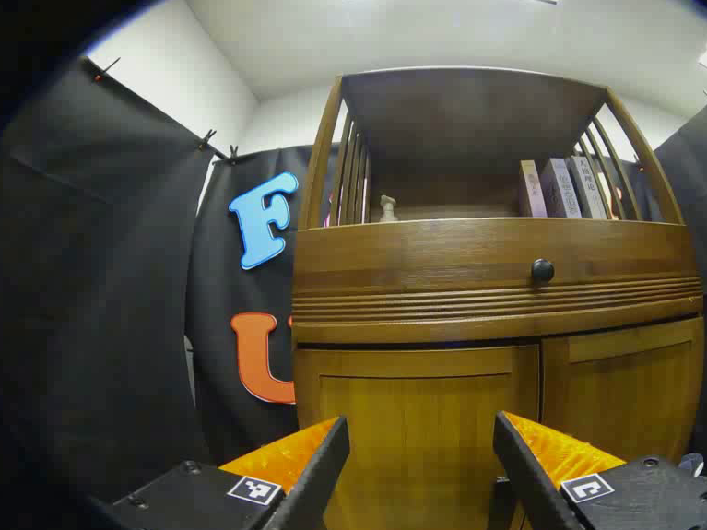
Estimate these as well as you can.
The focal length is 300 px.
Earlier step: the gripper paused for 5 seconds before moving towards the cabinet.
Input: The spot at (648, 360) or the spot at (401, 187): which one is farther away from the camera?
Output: spot at (401, 187)
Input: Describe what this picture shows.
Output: A wide-angle view shows two orange-padded gripper jaws in front of a wooden cabinet with books and a small pale object on its open shelf, with big colourful letters hanging on black cloth to the left.
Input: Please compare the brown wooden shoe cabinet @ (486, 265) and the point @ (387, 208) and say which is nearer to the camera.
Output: brown wooden shoe cabinet
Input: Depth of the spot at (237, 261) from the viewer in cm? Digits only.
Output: 94.2
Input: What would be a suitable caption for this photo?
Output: A robot gripper faces a brown wooden cabinet in a space lined with black cloth.
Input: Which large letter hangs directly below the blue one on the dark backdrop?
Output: An orange letter U
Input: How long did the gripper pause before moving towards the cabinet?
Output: The gripper paused for 5 seconds.
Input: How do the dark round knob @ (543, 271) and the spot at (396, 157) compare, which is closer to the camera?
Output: dark round knob @ (543, 271)
